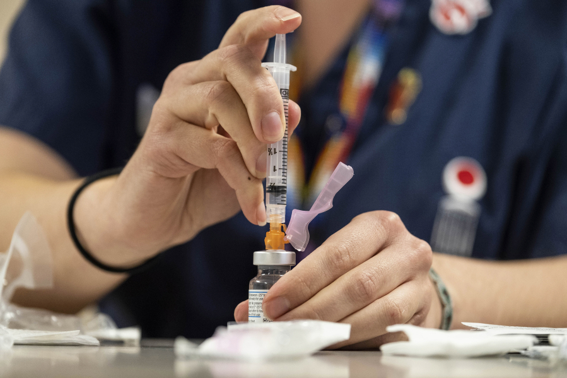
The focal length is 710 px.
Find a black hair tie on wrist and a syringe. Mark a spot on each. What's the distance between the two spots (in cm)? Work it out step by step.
Black hair tie on wrist: at (74, 233), depth: about 42.8 cm
Syringe: at (279, 151), depth: about 33.4 cm
Offset across the image: about 13.2 cm
Depth offset = 42.8 - 33.4 = 9.4 cm
Total distance = sqrt(offset across the image^2 + depth offset^2) = sqrt(13.2^2 + 9.4^2) = 16.2 cm
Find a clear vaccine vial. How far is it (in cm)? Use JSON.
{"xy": [267, 279], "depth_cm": 31.9}
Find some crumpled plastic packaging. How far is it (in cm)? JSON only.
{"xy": [266, 340], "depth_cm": 26.2}
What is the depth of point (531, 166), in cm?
51.4
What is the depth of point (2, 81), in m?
0.53
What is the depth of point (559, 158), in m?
0.50
